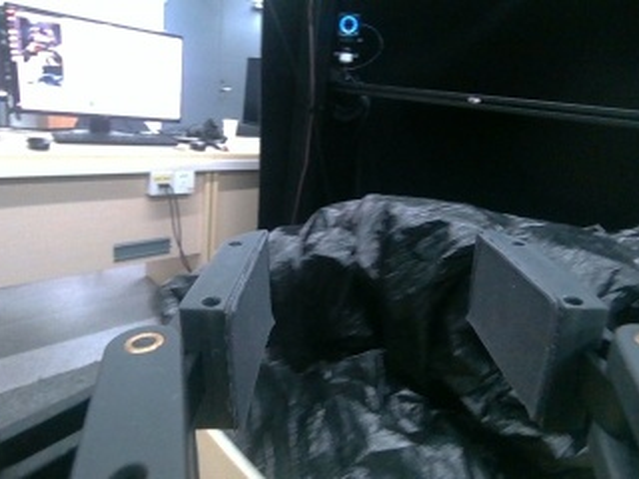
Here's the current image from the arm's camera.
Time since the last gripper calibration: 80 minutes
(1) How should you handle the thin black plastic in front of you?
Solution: Grip it gently and move slowly so that it doesn't tear or snag on the fingers.
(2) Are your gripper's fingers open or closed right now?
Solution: Open
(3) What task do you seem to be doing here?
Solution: I seem to be reaching over a bin lined with a black plastic bag, perhaps to drop something in or take something out.
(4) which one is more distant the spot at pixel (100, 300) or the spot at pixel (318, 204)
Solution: the spot at pixel (100, 300)
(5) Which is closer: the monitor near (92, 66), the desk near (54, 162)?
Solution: the desk
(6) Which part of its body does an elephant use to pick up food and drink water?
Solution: Its trunk
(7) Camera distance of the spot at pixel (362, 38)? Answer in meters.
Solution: 1.55 metres
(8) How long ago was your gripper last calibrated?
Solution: It was last calibrated 80 minutes ago.
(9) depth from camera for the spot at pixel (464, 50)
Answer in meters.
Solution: 1.29 metres
